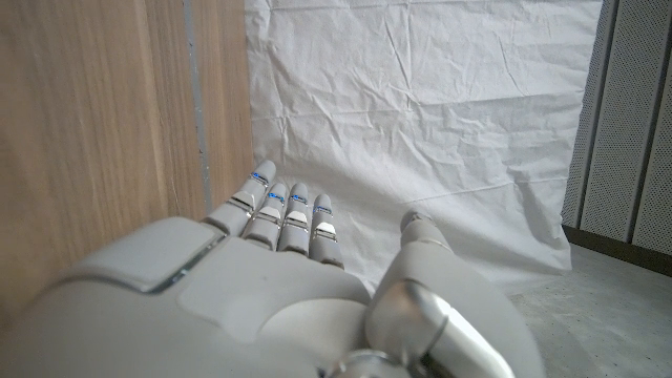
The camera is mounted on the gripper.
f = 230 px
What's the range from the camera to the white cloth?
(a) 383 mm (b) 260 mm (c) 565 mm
c
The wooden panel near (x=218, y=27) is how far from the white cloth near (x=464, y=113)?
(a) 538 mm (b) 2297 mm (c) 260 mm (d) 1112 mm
a
